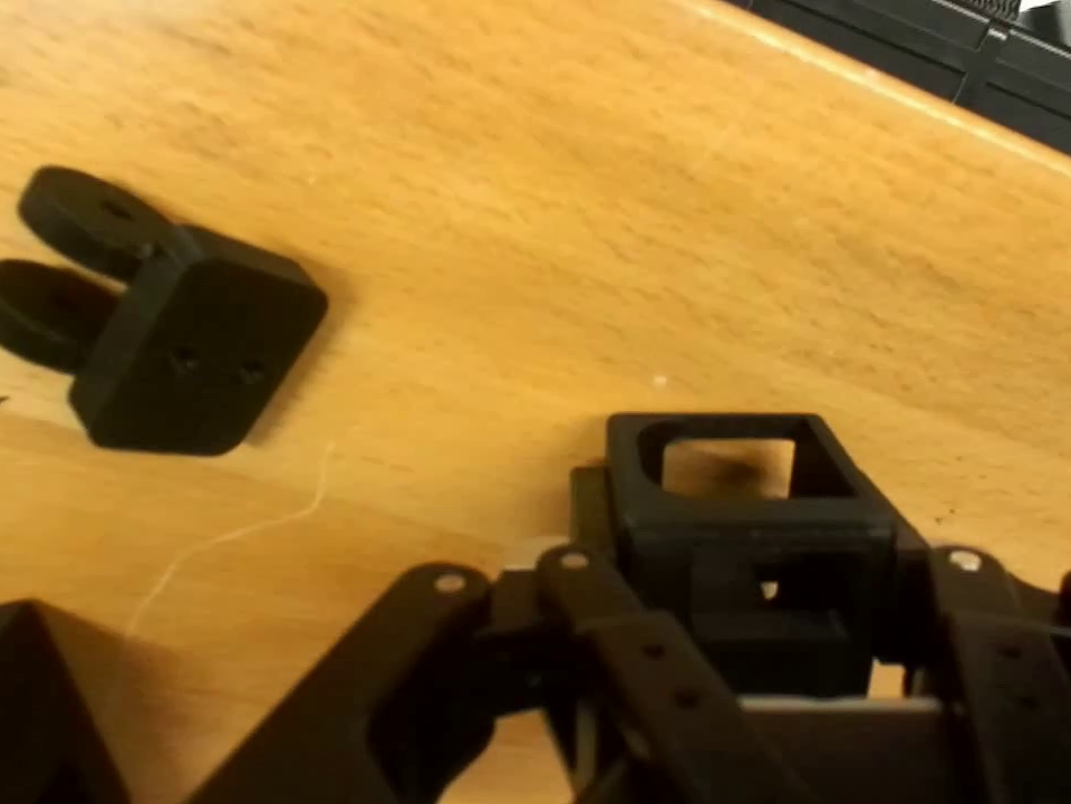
The black block seen at <223, 305> measures 3.1 centimetres across.
The z-distance from the camera to the black block seen at <223, 305> is 13.4 centimetres.
